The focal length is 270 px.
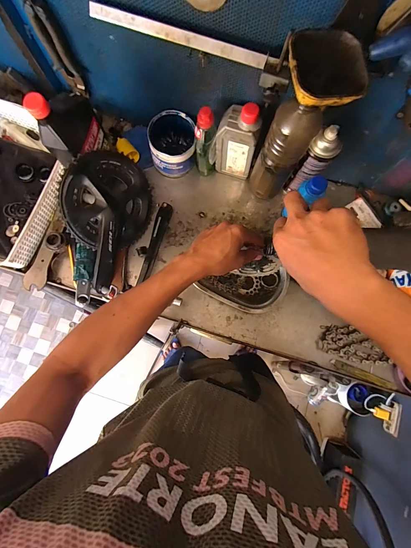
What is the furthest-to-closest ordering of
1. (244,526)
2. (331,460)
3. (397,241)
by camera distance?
1. (331,460)
2. (397,241)
3. (244,526)

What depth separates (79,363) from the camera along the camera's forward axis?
346 mm

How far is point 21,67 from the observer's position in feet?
1.948

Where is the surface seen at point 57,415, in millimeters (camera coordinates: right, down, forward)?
(-158, 151, 287)

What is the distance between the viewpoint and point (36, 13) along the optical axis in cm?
43.7

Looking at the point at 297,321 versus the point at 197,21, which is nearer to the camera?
the point at 197,21

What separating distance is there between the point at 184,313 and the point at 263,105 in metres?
0.422

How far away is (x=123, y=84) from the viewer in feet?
1.871

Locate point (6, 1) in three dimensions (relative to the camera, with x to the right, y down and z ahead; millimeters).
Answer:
(-329, -450, 445)

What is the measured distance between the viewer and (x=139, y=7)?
407mm

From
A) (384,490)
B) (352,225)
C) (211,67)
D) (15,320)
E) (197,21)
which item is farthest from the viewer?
(15,320)

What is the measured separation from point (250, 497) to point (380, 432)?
3.880 feet

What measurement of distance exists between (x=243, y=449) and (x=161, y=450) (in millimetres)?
93

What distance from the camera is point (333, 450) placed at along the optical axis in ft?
4.133

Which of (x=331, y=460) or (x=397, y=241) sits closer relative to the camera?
(x=397, y=241)

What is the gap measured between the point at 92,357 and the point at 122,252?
0.283 m

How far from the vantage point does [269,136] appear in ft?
1.501

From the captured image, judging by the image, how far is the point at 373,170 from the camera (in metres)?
0.572

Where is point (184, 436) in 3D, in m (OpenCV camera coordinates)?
(-0.024, 0.188, 0.312)

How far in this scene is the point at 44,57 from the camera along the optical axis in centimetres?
54.3

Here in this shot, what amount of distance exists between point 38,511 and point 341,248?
0.334 m

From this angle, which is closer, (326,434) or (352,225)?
(352,225)

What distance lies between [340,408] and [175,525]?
4.500 feet
